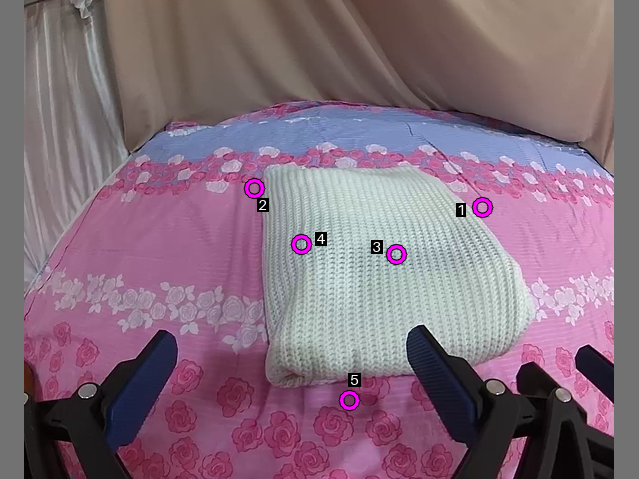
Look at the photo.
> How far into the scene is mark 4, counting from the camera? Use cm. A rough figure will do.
24 centimetres
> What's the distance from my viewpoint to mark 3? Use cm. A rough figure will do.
23 centimetres
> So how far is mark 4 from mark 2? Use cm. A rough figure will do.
20 centimetres
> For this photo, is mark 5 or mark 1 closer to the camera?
mark 5
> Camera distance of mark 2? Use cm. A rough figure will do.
41 centimetres
